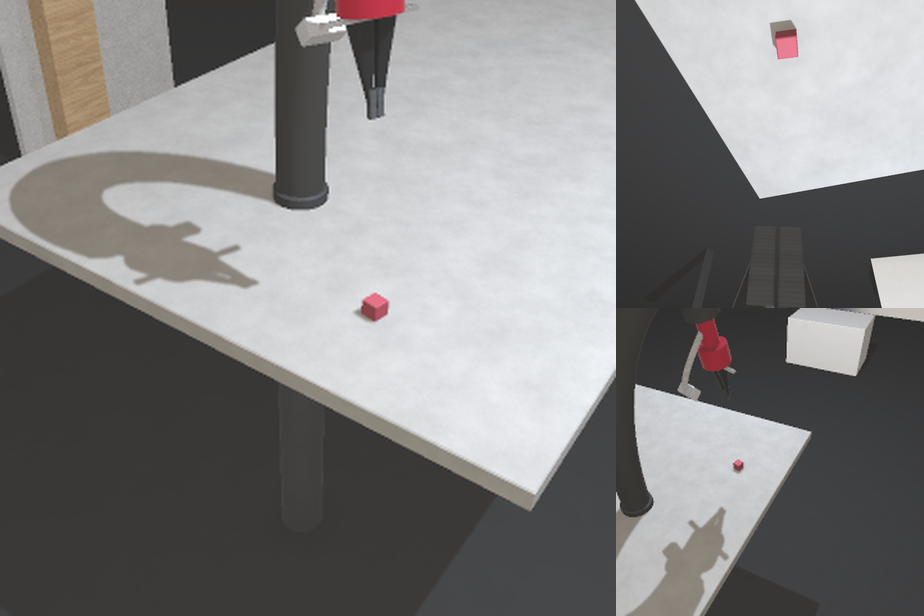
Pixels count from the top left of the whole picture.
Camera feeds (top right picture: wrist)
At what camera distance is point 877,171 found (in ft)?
1.528

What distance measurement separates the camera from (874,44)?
31.4 centimetres

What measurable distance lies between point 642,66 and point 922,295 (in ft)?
8.450

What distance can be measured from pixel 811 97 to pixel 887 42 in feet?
0.376

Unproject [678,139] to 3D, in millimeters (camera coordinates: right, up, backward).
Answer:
(-543, 86, -1542)

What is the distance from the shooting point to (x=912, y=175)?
5.377ft

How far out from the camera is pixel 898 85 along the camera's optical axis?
349 millimetres

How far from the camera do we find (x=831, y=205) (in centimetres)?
190.2

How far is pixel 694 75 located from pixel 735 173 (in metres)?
1.394

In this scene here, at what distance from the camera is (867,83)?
1.147ft

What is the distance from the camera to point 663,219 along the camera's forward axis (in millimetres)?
2171

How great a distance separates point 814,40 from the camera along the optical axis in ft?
1.032

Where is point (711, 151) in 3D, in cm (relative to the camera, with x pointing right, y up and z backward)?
(-35.7, 1.5, -159.5)

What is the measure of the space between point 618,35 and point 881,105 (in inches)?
47.78

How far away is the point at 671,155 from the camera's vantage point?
64.68 inches

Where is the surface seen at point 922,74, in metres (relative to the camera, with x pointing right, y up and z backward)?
(0.199, 0.103, -0.337)

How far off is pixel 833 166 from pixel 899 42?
224mm
